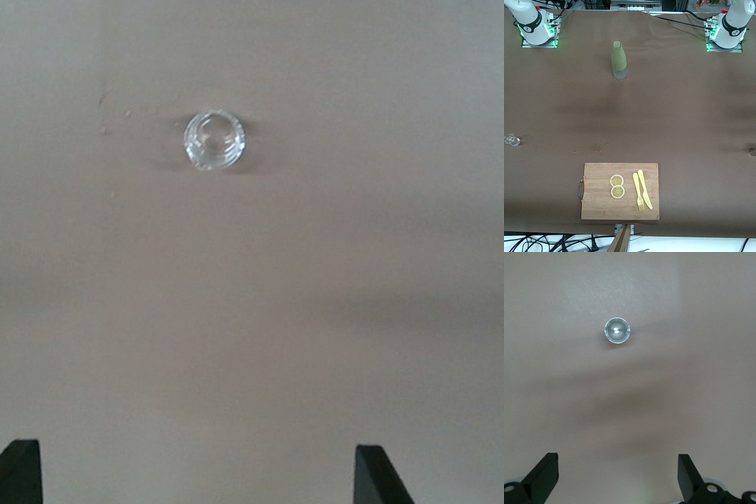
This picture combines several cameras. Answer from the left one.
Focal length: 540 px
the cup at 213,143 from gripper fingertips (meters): 0.374
